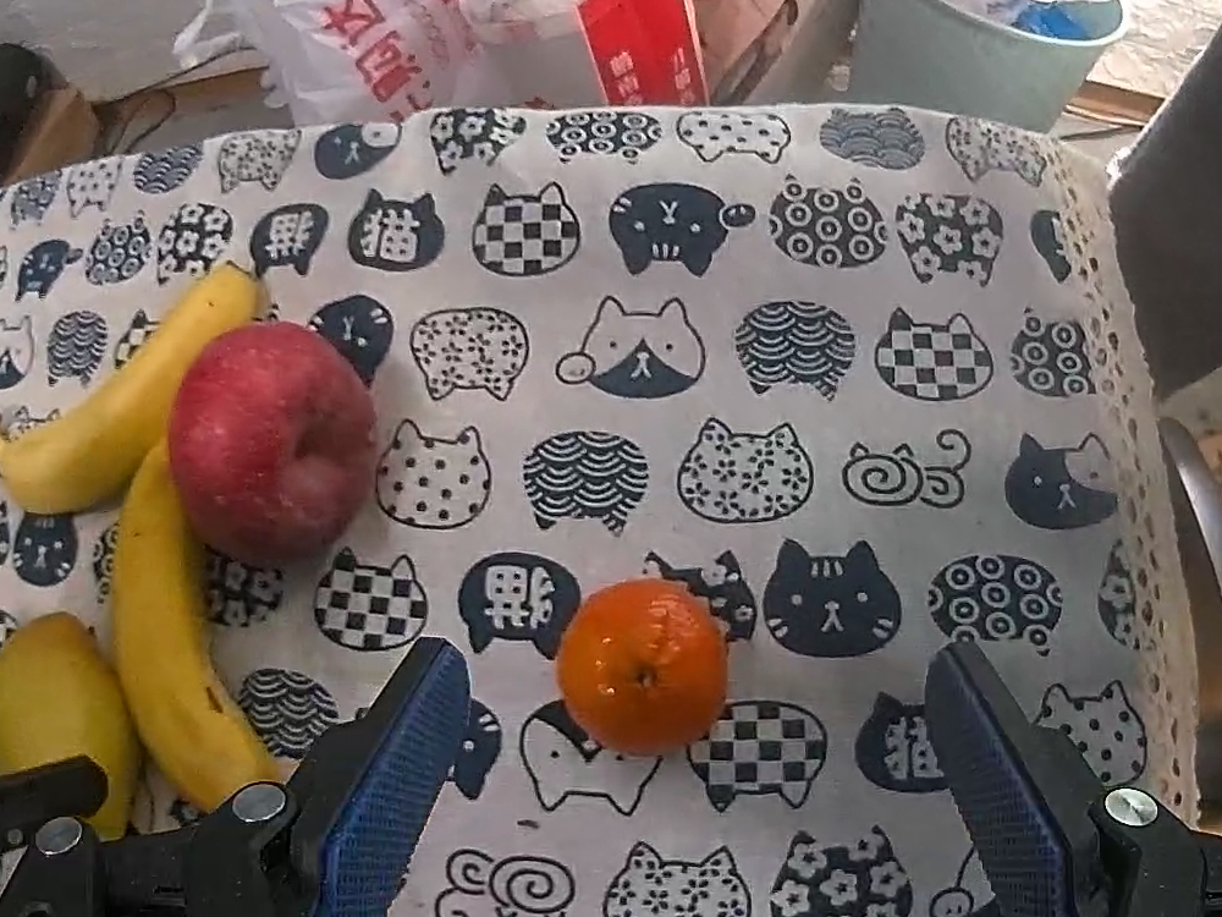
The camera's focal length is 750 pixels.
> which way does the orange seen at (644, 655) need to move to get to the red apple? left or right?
left
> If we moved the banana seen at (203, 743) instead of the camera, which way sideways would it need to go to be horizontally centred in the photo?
right
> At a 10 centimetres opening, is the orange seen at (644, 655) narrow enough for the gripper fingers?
Yes
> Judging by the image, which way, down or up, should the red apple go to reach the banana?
down
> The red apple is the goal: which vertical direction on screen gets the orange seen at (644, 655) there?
up
